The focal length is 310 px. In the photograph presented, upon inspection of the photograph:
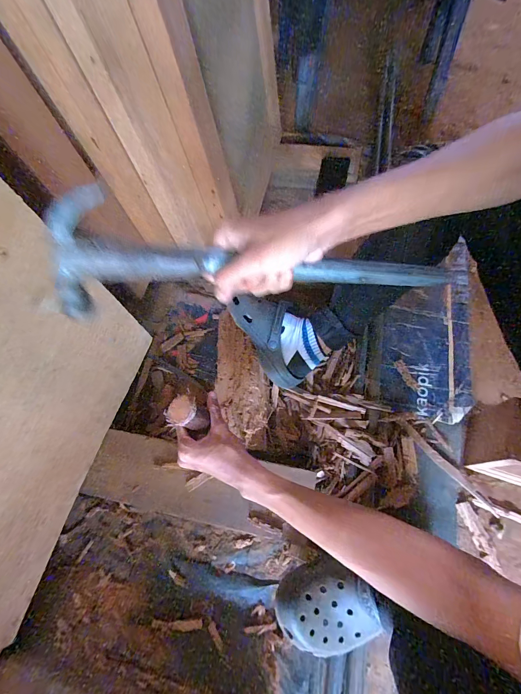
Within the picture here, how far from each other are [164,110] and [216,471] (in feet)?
1.73

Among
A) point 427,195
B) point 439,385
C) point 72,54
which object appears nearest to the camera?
point 427,195

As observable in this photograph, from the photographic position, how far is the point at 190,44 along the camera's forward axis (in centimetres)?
38.2

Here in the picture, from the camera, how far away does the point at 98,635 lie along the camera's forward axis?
0.51 m

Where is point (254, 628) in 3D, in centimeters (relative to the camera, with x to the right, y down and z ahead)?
(-1.0, 46.1, 51.0)

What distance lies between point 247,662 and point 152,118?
0.85 metres

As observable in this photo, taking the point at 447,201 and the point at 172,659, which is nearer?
the point at 447,201

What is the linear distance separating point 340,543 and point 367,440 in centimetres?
28.3

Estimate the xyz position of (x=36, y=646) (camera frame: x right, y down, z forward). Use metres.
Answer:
(-0.358, 0.478, 0.497)

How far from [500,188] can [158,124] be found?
0.47 metres

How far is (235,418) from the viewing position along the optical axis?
1.980ft

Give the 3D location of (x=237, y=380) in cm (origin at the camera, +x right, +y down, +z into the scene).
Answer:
(-4.8, 6.9, 64.2)

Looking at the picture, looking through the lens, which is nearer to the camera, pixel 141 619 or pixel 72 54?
pixel 72 54

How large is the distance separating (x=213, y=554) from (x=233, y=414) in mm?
248

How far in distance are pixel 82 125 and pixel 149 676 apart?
856mm

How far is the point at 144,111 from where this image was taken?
18.34 inches

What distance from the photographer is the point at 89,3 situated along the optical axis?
36.4 centimetres

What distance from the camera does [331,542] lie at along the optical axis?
33.7cm

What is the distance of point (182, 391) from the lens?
70.2 cm

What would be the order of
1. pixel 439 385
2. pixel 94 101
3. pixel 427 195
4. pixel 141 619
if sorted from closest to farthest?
pixel 427 195 < pixel 94 101 < pixel 141 619 < pixel 439 385

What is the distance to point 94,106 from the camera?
0.47 m

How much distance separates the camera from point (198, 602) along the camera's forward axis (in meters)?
0.53

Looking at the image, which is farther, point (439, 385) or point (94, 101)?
point (439, 385)
